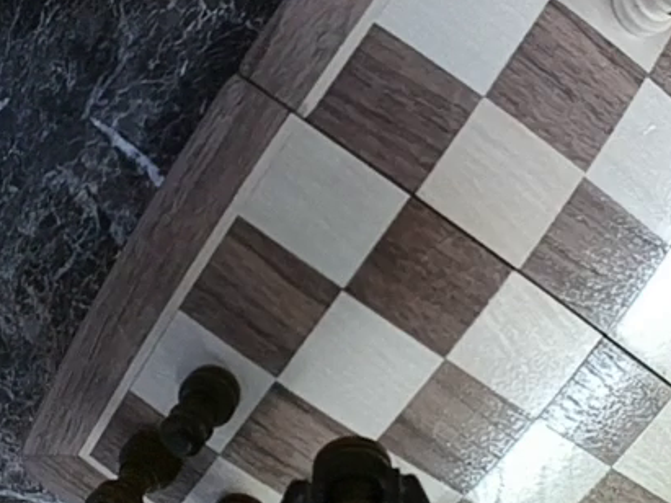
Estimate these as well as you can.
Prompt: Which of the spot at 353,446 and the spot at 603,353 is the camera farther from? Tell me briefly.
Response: The spot at 603,353 is farther.

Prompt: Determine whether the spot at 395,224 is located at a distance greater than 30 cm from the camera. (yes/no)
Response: no

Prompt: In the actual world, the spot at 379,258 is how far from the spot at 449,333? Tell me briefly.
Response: Close to 2.5 cm.

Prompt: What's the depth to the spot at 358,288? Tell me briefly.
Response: Looks like 13.4 cm.

